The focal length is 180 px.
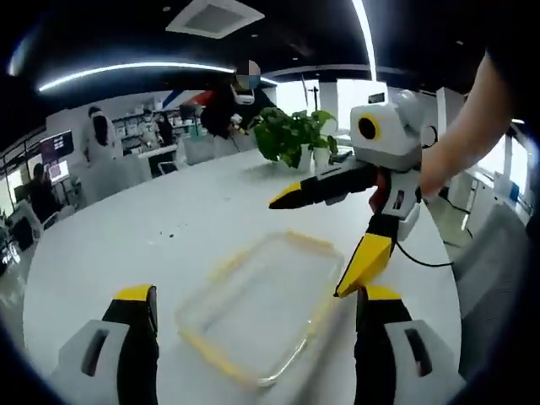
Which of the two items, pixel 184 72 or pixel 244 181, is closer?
pixel 244 181

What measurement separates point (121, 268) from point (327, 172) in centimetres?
39.3

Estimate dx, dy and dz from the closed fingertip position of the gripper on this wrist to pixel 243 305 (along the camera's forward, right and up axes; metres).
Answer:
(0.083, -0.024, -0.083)

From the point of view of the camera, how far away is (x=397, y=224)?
0.103 metres

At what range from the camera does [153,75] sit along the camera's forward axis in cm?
305.5

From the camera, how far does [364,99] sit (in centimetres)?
419.5

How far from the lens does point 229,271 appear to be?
0.268 meters

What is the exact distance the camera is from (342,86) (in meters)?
4.389

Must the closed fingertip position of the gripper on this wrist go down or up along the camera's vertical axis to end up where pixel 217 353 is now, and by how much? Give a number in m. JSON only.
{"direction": "down", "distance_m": 0.115}

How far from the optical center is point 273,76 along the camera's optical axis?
493.8 centimetres

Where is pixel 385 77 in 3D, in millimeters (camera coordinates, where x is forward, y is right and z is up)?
(3439, 3697, 3868)

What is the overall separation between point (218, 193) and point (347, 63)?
5680 millimetres

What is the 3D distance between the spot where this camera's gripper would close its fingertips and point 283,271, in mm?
155

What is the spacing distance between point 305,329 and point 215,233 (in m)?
0.262

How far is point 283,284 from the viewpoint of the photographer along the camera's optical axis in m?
0.240

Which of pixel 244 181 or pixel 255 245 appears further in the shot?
pixel 244 181

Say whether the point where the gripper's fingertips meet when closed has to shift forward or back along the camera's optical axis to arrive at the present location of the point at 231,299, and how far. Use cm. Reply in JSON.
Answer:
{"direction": "forward", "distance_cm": 9.2}

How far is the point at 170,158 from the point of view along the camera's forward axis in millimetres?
2625

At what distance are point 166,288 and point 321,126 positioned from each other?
0.740 m

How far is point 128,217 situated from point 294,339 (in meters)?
0.546

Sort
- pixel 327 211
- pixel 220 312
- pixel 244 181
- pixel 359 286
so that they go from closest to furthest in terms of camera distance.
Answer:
pixel 359 286 < pixel 220 312 < pixel 327 211 < pixel 244 181

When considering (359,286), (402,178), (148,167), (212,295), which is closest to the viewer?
(359,286)

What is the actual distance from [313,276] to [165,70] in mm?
5204

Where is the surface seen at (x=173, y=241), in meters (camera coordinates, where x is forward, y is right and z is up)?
(0.336, -0.190, -0.079)

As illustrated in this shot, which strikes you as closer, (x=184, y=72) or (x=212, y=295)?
(x=212, y=295)

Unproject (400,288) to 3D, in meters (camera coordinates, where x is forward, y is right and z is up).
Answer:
(0.195, 0.214, -0.133)

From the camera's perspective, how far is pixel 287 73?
186.36 inches
